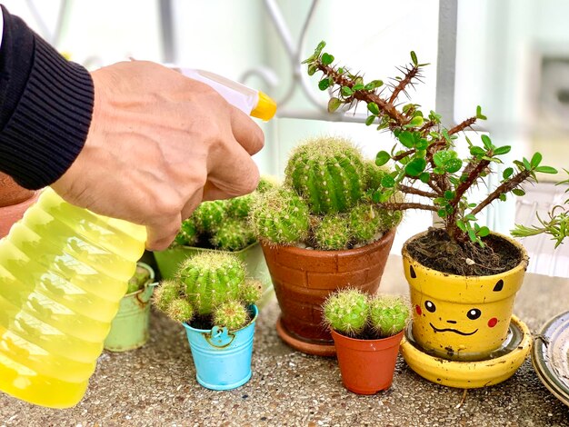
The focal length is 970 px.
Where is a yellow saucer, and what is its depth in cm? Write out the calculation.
Pixel: (469, 368)
Opposite edges: (411, 368), (526, 355)
Size in pixels = sqrt((526 - 411)**2 + (368 - 355)**2) = 116 px
True size ~ 9.3 cm
Depth = focal length * true size / size in pixels = 970 * 9.3 / 116 = 77.8 cm
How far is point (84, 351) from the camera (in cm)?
67.7
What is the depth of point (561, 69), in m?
0.829
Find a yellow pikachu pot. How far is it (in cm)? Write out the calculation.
Pixel: (461, 308)
Opposite edges: (414, 311), (513, 305)
Size in pixels = sqrt((513 - 414)**2 + (311 - 305)**2) = 99 px
True size ~ 7.9 cm
Depth = focal length * true size / size in pixels = 970 * 7.9 / 99 = 77.4 cm
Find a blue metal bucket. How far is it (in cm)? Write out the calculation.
Pixel: (222, 354)
Opposite edges: (201, 384), (255, 306)
Size in pixels = sqrt((255 - 201)**2 + (384 - 306)**2) = 95 px
True size ~ 7.9 cm
Depth = focal length * true size / size in pixels = 970 * 7.9 / 95 = 80.7 cm
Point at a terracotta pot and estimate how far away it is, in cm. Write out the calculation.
Pixel: (317, 284)
Opposite edges: (276, 324), (394, 229)
Size in pixels = sqrt((394 - 276)**2 + (324 - 229)**2) = 151 px
True size ~ 13.0 cm
Depth = focal length * true size / size in pixels = 970 * 13.0 / 151 = 83.5 cm
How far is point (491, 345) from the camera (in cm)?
78.2
